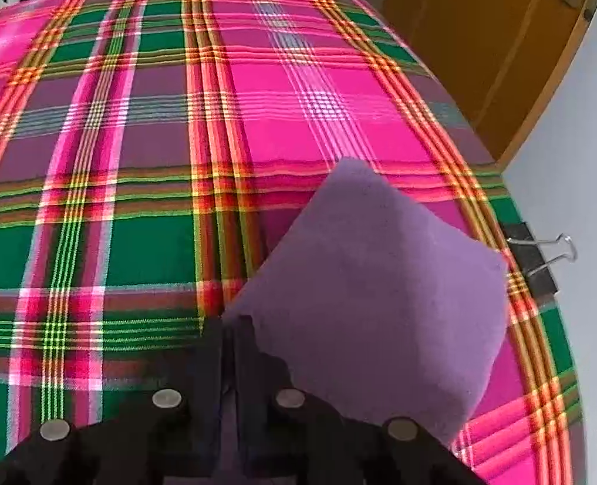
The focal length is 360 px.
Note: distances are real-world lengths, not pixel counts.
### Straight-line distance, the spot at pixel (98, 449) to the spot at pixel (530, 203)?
114.9 centimeters

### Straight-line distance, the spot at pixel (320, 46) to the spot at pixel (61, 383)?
29.4 centimeters

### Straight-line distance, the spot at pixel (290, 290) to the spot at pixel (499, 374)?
10.7 centimeters

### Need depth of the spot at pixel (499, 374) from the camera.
14.1 centimeters

